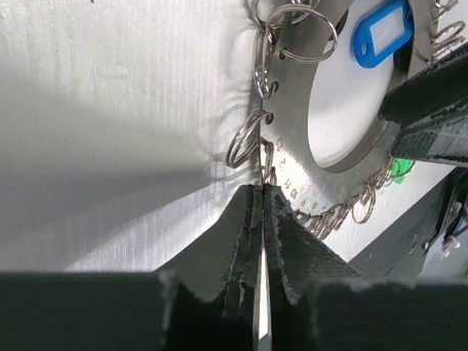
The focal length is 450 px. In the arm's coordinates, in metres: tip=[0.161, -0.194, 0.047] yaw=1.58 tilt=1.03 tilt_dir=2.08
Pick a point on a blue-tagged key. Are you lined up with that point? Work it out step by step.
Blue-tagged key: at (384, 30)
Spot straight below the gripper: (220, 174)
Error right in the picture ~ 0.089 m
Error up in the picture ~ 0.037 m
Picture right, in the arm's axes = (cos(yaw), sin(yaw)) = (cos(1.58), sin(1.58)) = (-0.009, 1.000)
Picture up, in the arm's axes = (-sin(yaw), cos(yaw)) = (-1.000, -0.009)
Move = error right * picture right + error up * picture up = 0.089 * (-0.009, 1.000) + 0.037 * (-1.000, -0.009) = (-0.038, 0.089) m
New position = tip + move = (0.161, -0.194) + (-0.038, 0.089) = (0.123, -0.105) m
Distance to move = sqrt((-0.038)**2 + 0.089**2) = 0.097 m
Lined up (within 0.02 m)? 0.097 >= 0.02, so no
